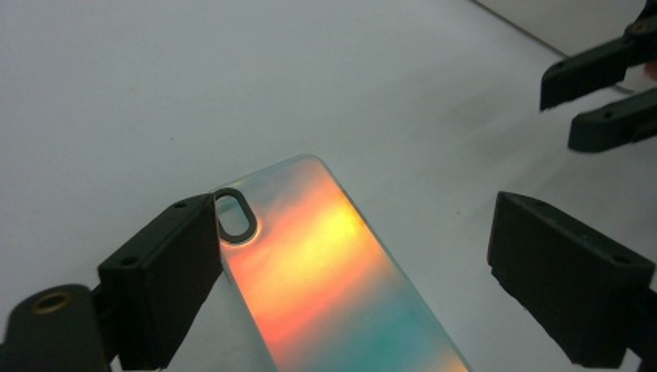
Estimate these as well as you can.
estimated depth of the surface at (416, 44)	30.8 cm.
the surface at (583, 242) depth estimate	6.8 cm.
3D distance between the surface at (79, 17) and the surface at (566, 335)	33.9 cm.
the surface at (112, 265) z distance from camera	6.2 cm.
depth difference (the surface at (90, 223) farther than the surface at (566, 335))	9.0 cm.
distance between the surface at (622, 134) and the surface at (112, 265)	18.9 cm.
